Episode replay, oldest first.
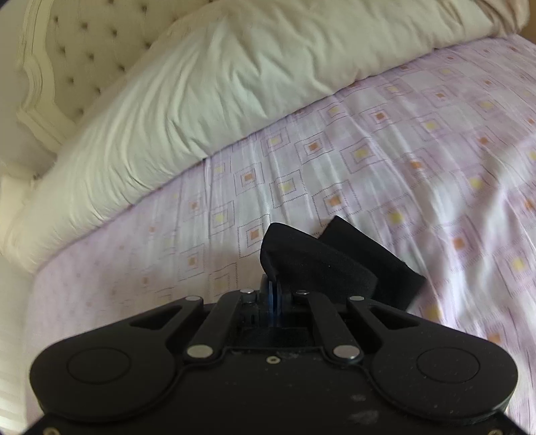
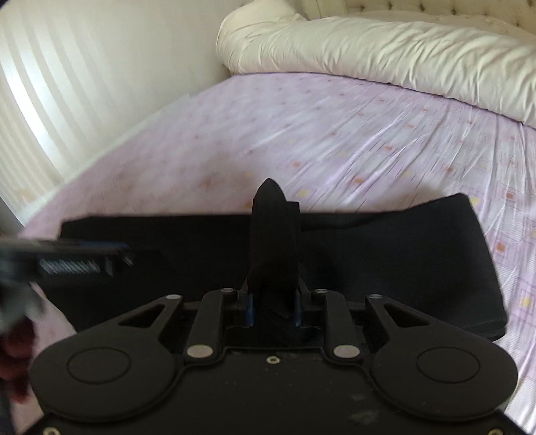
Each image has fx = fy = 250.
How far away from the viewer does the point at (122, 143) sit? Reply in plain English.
The estimated depth of the point at (122, 143) from the camera is 23.5 inches.
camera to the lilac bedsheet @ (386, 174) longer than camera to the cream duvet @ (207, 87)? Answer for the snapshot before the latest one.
No.
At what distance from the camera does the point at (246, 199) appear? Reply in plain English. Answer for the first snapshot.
The depth of the point at (246, 199) is 10.9 inches.
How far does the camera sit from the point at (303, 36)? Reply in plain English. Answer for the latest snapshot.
Measured from the camera, the point at (303, 36) is 19.9 inches away.
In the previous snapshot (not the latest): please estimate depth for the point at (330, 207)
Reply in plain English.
In camera coordinates, the point at (330, 207) has a depth of 8.7 inches.
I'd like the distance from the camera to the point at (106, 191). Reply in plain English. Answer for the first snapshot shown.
The camera is separated from the point at (106, 191) by 14.1 inches.
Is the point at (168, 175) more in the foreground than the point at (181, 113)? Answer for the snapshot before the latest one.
No.
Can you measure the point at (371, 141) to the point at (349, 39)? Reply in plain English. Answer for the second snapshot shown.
A string stretched from the point at (371, 141) to the point at (349, 39) would measure 12.7 inches.
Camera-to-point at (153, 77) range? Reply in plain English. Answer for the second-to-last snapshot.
From where the picture was taken, the point at (153, 77) is about 12.3 inches away.
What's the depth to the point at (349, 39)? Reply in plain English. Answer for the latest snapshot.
The z-distance from the camera to the point at (349, 39) is 16.9 inches.
